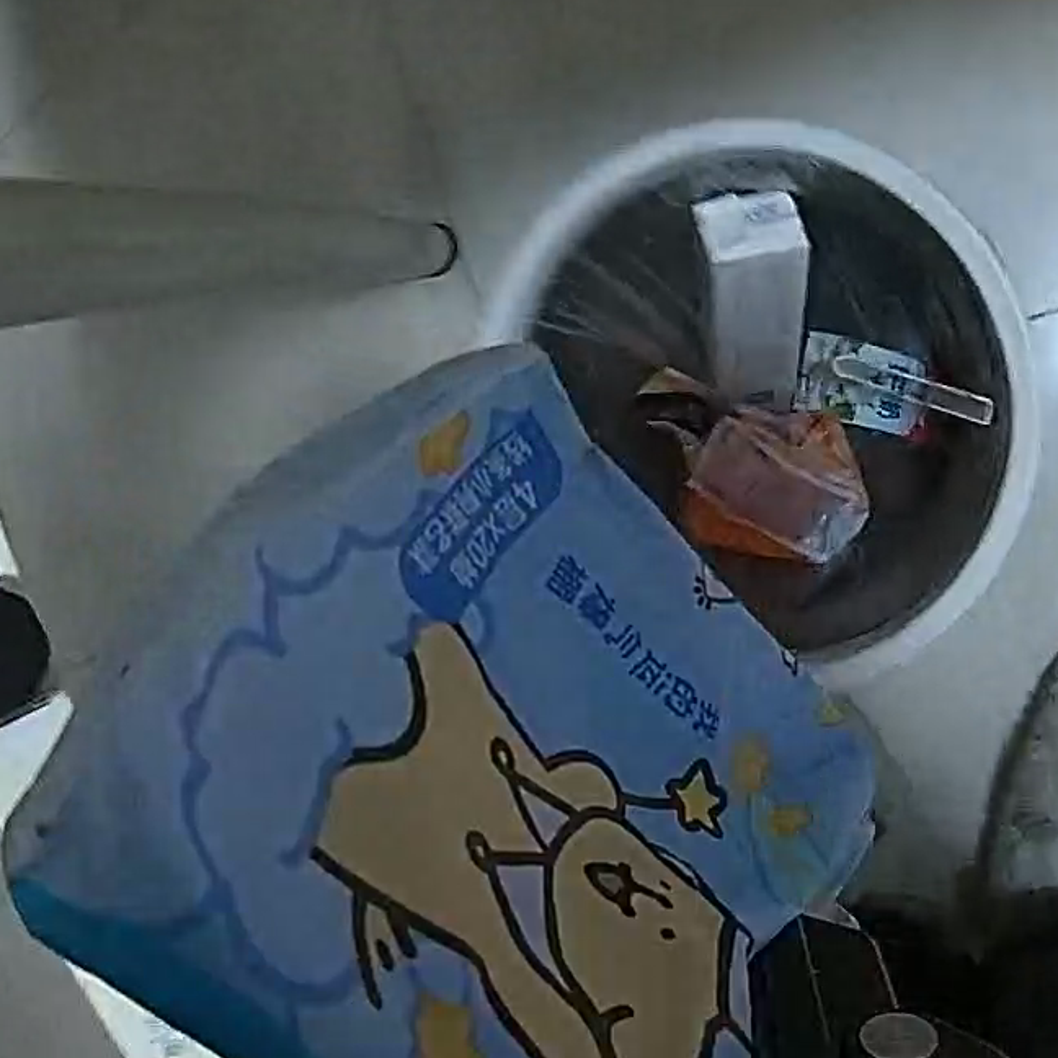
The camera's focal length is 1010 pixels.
To move the blue tissue pack onto the spot of the orange wrapper by the shortest path, which way does it go in the image, left or right?
[1] left
[2] right
[2] right
Printing this photo line by line beginning at the top, would the blue tissue pack start printing earlier than the orange wrapper?
[1] no
[2] yes
[1] no
Tearing strips off a print of this image starting at its bottom, which of the blue tissue pack or the orange wrapper is torn away first?
[1] the orange wrapper
[2] the blue tissue pack
[2] the blue tissue pack
Which is nearer the right edge of the frame, the blue tissue pack or the orange wrapper?
[1] the blue tissue pack
[2] the orange wrapper
[2] the orange wrapper
